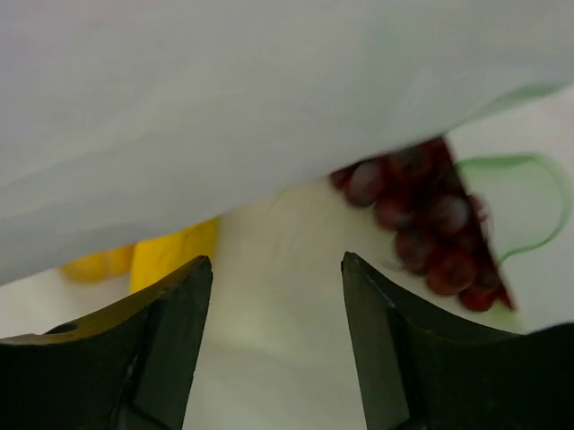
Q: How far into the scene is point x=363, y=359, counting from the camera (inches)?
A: Somewhere near 4.5 inches.
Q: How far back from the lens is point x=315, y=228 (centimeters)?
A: Roughly 23.8 centimeters from the viewpoint.
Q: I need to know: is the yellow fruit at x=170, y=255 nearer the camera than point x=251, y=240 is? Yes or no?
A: yes
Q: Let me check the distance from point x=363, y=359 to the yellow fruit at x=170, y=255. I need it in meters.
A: Looks like 0.138 meters.
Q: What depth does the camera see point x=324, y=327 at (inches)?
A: Estimated at 9.3 inches.
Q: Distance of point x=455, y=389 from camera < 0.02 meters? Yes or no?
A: no
